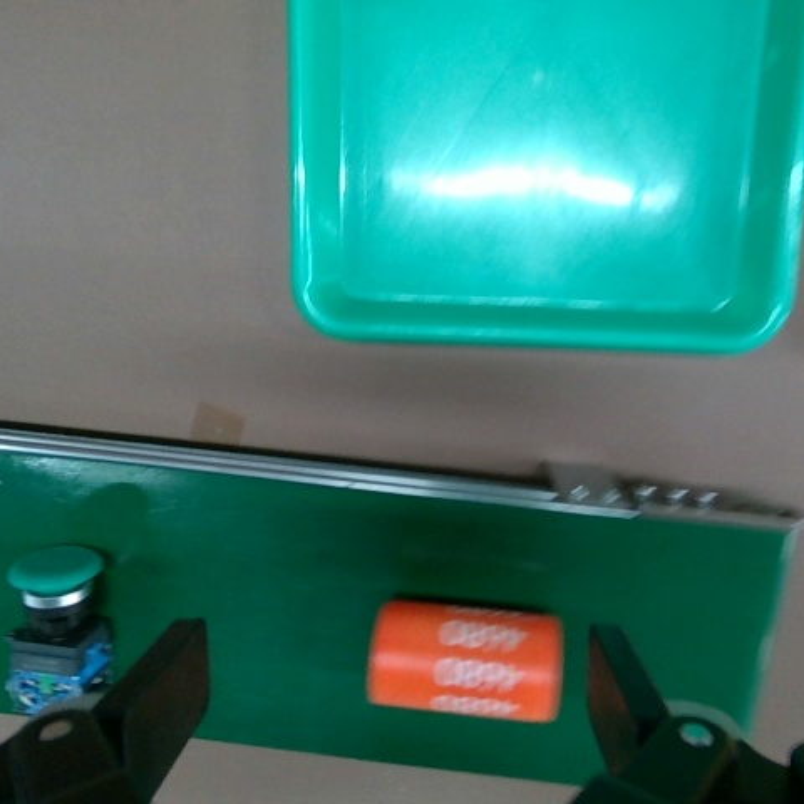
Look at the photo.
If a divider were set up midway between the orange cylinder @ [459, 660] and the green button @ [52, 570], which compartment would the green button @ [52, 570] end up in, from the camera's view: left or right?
Left

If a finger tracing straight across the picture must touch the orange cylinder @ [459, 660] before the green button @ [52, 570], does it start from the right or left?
Right

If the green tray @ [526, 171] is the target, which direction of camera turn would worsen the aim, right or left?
Left

